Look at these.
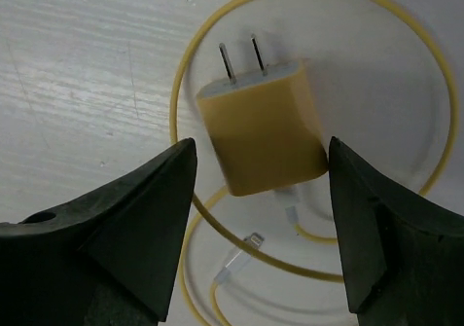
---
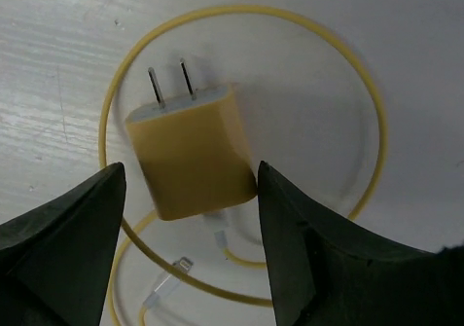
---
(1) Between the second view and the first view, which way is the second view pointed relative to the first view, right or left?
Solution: Right.
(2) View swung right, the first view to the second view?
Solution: Yes.
